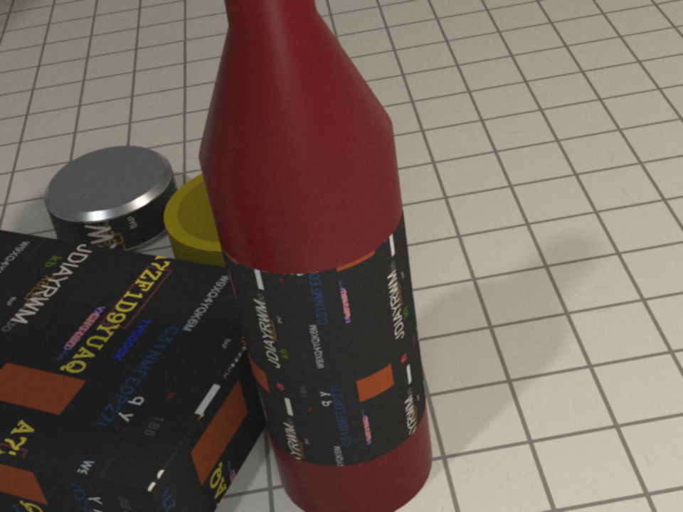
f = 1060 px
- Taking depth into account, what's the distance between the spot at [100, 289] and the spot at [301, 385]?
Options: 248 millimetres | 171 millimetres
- 171 millimetres
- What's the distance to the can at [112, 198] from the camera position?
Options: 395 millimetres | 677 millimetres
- 677 millimetres
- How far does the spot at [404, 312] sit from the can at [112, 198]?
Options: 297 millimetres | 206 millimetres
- 297 millimetres
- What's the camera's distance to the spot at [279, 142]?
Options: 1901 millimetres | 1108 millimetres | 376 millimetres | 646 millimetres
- 376 millimetres
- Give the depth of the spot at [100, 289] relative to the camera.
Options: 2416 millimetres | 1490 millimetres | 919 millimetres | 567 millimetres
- 567 millimetres
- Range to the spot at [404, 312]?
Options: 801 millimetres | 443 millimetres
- 443 millimetres
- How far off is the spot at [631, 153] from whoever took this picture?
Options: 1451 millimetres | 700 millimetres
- 700 millimetres
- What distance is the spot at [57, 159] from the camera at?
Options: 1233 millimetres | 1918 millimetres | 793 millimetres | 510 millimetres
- 793 millimetres
